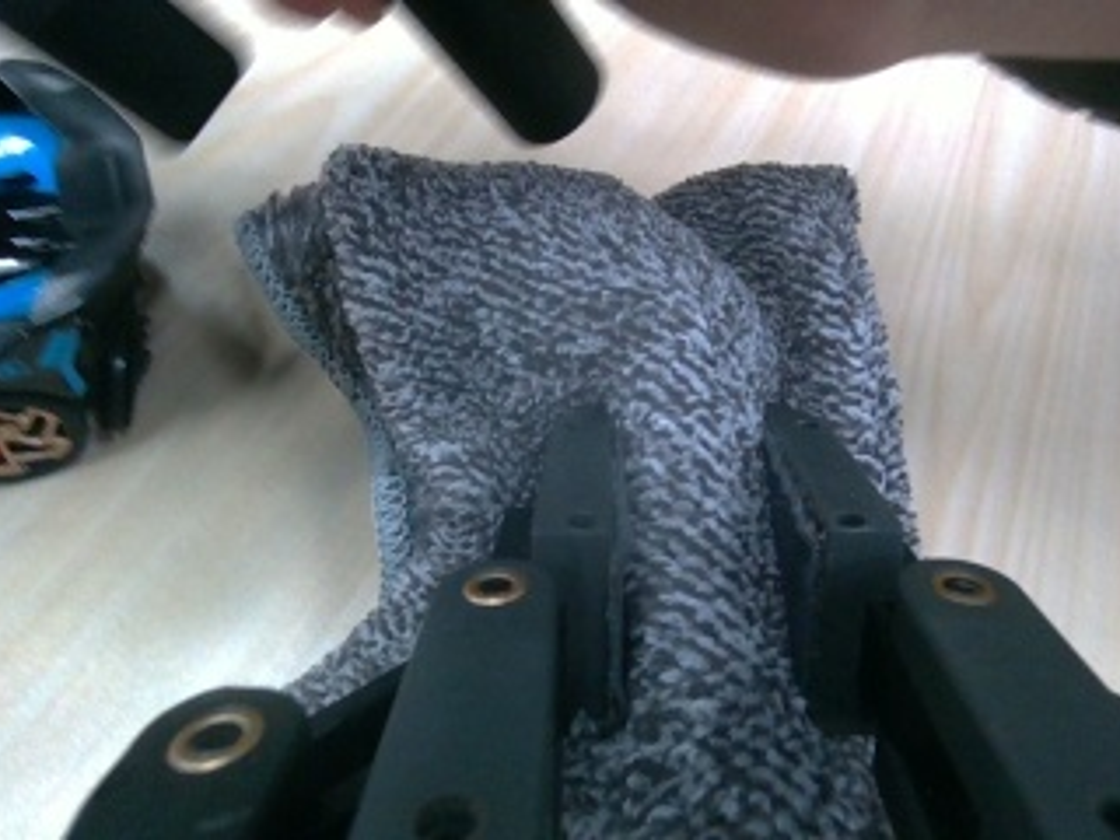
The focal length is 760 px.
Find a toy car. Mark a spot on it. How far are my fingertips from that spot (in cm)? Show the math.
Where the fingertips would meet: at (677, 470), depth ≈ 11.4 cm
Toy car: at (12, 201), depth ≈ 12.5 cm
Ahead = object depth − fingertip depth = 12.5 − 11.4 = 1.1 cm
Right of the fingertips ≈ -11.0 cm
Down from the fingertips ≈ -4.4 cm
Total distance = √(ahead² + right² + down²) = √(1.1² + (-11.0)² + (-4.4)²) = 11.9 cm
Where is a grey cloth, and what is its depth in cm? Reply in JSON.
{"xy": [495, 292], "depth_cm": 8.7}
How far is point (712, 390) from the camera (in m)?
0.08
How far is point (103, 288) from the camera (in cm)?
11.6
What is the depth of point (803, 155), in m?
0.21
